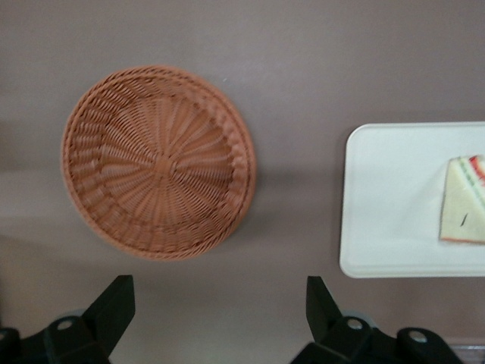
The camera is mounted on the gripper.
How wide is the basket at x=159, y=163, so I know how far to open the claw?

~28.9 centimetres

